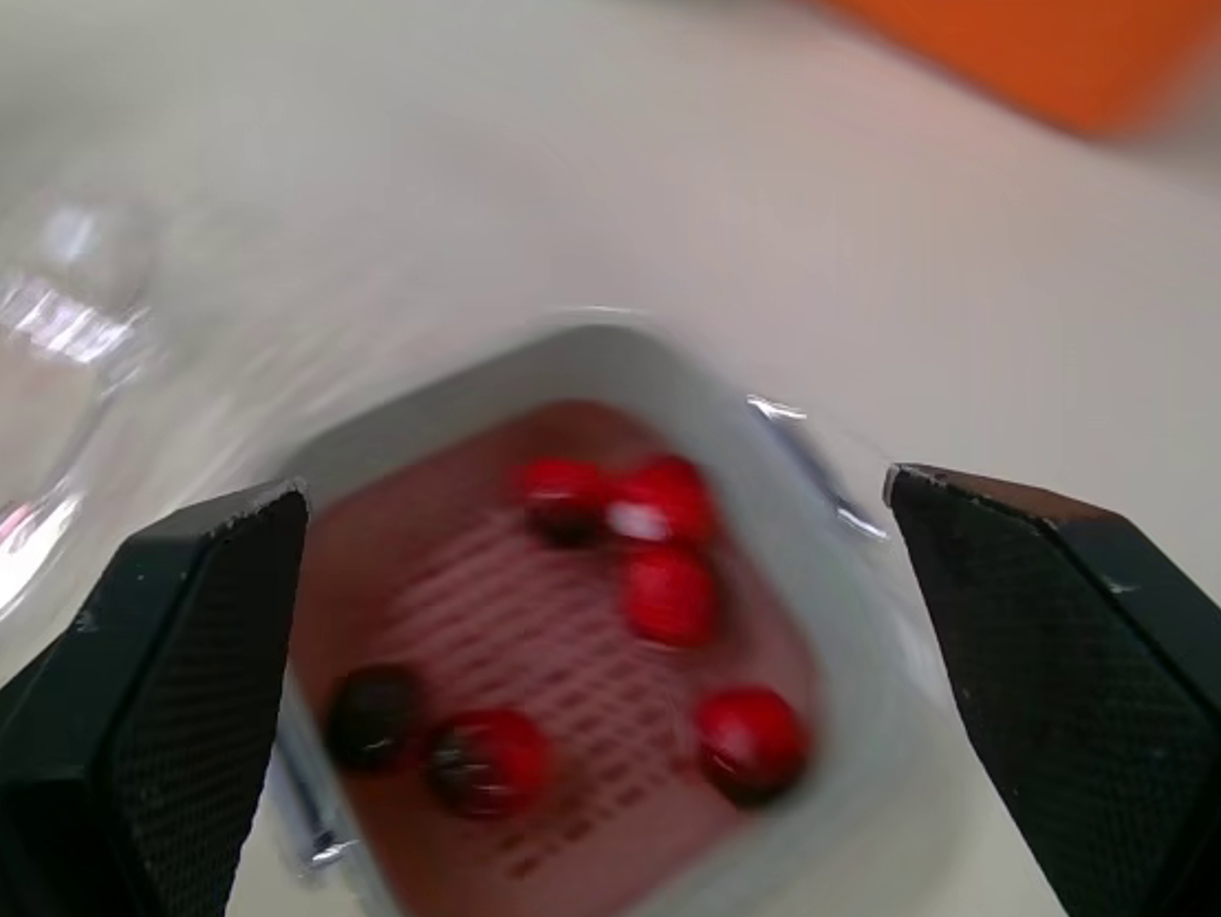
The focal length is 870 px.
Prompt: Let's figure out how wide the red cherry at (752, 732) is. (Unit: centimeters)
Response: 2.8 cm

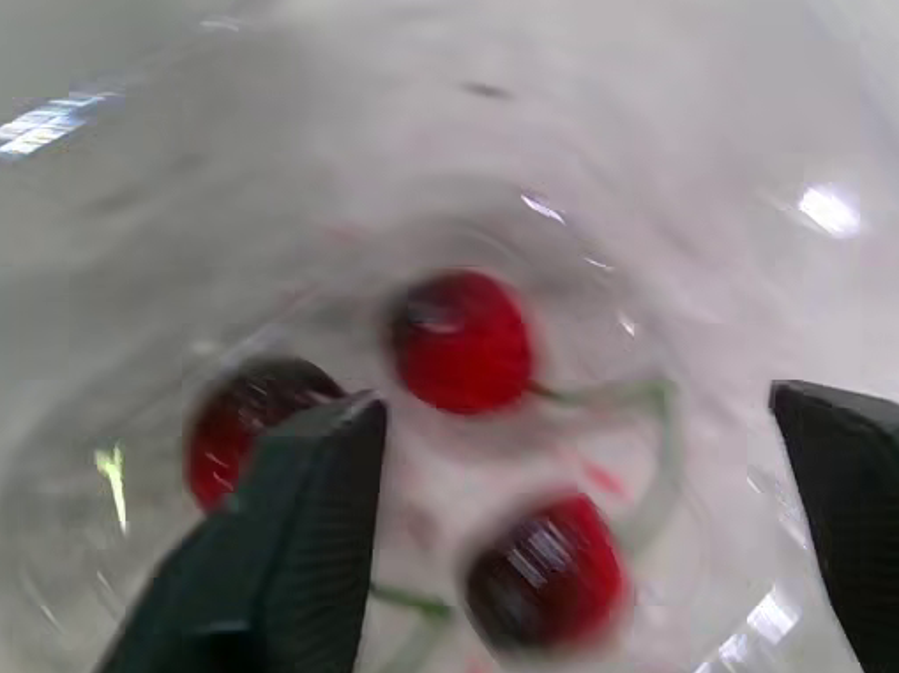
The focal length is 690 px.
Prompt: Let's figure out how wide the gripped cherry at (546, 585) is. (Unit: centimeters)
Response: 3.0 cm

